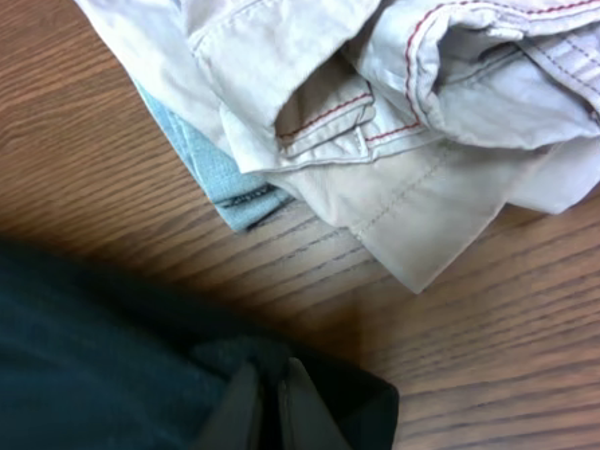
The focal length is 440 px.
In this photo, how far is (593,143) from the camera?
138 mm

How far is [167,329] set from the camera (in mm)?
228

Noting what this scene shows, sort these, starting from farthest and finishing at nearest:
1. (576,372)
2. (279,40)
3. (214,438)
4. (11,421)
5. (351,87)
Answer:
(11,421), (576,372), (351,87), (279,40), (214,438)

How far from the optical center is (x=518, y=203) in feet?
0.504

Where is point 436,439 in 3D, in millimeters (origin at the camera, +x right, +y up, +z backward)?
(65, -102, -211)

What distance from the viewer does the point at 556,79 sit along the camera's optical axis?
0.419ft

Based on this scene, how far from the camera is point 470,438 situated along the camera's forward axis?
0.683 feet

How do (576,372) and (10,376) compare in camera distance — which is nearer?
(576,372)

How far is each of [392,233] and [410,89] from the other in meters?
0.044

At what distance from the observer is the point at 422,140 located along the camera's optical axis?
0.146 meters

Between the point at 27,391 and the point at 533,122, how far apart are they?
0.287 meters

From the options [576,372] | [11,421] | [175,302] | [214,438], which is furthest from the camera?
[11,421]

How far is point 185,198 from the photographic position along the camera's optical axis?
234mm

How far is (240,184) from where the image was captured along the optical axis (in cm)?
18.5

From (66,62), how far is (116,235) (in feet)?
0.355

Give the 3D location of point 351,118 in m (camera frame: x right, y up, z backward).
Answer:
(0.016, 0.035, -0.143)

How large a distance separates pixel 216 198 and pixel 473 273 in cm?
12.3

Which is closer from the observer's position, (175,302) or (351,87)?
(351,87)

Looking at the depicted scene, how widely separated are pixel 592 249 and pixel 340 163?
0.129 metres

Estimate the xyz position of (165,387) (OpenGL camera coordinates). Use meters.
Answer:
(-0.070, -0.084, -0.222)

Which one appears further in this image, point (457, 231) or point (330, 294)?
point (330, 294)

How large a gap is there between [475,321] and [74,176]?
22.9 cm

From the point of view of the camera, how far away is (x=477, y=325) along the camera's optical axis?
0.680 ft
